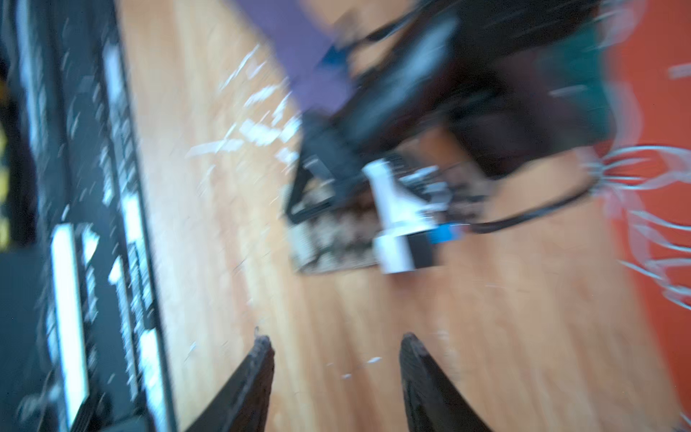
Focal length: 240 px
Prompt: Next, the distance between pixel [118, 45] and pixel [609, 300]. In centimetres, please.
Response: 74.4

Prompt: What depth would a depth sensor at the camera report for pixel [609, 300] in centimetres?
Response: 39.7

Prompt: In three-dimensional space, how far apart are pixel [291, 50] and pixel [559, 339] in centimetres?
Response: 51.5

